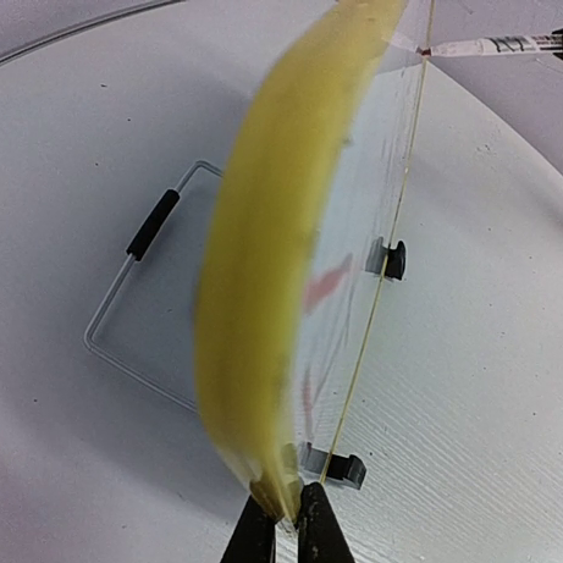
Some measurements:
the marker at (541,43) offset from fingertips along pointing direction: 15.2 cm
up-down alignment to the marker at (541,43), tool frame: Up 13.3 cm
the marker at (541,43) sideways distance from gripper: Right 13.7 cm
